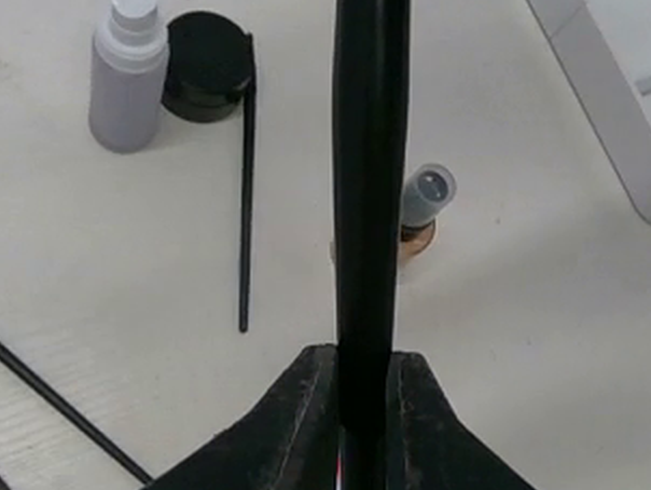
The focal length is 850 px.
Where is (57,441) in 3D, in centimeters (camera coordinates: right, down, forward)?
(-11.3, 8.3, 36.3)

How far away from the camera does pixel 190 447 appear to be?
1.238 ft

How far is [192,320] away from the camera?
0.396 m

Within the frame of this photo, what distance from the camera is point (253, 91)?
0.441 m

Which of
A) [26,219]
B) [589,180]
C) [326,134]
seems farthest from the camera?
[589,180]

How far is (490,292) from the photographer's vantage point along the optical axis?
0.445 meters

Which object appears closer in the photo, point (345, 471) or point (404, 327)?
point (345, 471)

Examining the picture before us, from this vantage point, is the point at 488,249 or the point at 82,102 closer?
the point at 82,102

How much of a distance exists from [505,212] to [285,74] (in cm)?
14.1

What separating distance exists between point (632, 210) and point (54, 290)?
1.060ft

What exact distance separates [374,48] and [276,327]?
0.964 feet

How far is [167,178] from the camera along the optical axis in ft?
1.361

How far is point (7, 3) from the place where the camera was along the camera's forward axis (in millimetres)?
421

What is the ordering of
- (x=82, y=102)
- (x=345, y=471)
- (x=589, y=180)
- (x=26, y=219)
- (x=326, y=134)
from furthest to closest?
(x=589, y=180) > (x=326, y=134) > (x=82, y=102) > (x=26, y=219) > (x=345, y=471)

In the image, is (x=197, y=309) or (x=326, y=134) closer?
(x=197, y=309)

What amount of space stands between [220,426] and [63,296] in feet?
0.297

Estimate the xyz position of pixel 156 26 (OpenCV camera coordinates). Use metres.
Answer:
(-0.066, -0.085, 0.339)

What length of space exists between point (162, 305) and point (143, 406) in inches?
1.86

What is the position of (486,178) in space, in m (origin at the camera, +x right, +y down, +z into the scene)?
(0.090, -0.037, 0.467)

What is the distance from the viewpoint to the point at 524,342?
0.441 metres

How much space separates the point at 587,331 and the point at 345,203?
14.00 inches

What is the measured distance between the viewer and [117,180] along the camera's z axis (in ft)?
1.338

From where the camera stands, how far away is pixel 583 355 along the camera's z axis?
44.8 centimetres
